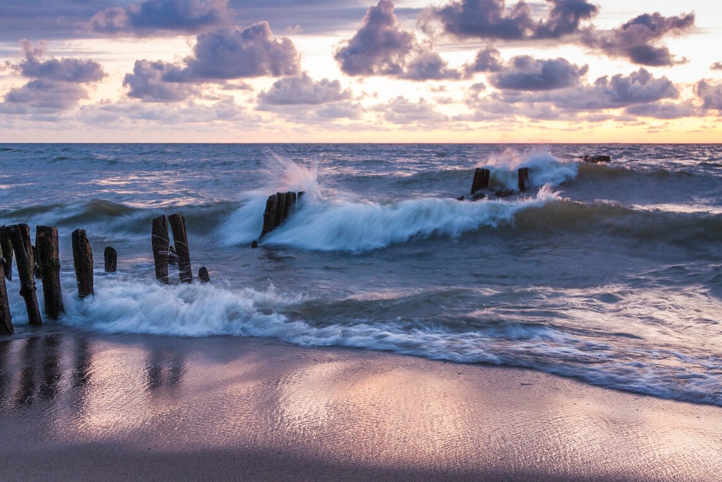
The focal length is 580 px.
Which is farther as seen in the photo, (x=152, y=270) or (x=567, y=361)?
(x=152, y=270)

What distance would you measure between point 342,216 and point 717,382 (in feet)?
32.1

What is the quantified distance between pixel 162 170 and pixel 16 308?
33719mm

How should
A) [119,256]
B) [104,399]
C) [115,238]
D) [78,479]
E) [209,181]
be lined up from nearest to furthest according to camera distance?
[78,479], [104,399], [119,256], [115,238], [209,181]

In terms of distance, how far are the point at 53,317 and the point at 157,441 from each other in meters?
3.76

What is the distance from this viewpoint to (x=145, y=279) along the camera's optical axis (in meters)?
8.05

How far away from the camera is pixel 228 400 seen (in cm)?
402

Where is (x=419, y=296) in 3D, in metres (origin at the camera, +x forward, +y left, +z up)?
(7.14, -0.73, -0.69)

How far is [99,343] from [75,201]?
51.7 ft

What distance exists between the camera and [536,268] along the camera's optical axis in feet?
31.8

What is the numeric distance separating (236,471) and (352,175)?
26.1 m

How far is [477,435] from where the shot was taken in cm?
342

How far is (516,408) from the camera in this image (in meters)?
3.84

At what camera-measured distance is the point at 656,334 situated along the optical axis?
18.6 feet

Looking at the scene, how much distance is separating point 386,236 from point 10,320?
7.95m

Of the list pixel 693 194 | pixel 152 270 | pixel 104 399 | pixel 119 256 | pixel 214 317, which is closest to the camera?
pixel 104 399

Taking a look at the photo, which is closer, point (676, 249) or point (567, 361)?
point (567, 361)

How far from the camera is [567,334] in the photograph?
5614mm

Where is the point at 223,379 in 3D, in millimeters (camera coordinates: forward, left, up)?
(4489, 1066, -1071)

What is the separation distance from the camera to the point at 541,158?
21474 millimetres

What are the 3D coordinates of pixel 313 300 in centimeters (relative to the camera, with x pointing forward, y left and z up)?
(704, 58, -72)

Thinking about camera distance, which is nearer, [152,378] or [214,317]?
[152,378]

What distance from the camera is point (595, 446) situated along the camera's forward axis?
129 inches
